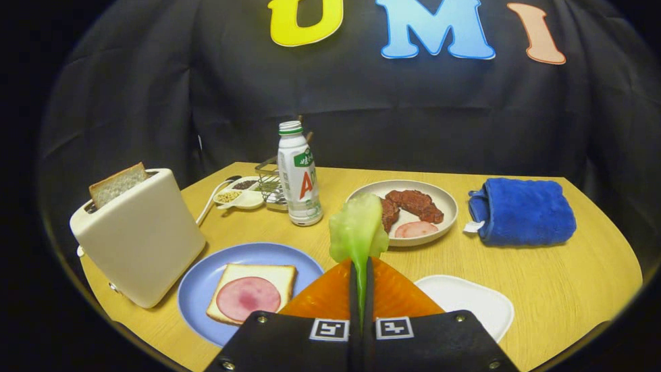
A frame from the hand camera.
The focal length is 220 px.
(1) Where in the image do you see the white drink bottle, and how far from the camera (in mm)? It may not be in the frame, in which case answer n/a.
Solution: (299,175), 375 mm
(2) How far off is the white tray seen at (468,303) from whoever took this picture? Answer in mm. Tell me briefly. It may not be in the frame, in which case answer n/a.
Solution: The white tray seen at (468,303) lies at roughly 186 mm from the camera.
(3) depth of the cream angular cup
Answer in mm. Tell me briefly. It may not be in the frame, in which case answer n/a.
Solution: n/a
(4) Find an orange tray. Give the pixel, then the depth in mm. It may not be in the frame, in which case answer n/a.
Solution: n/a
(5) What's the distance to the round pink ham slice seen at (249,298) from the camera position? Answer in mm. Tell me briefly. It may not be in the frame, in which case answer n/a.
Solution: The round pink ham slice seen at (249,298) appears at a camera distance of 214 mm.
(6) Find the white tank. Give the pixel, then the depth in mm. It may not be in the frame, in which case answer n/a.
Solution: n/a
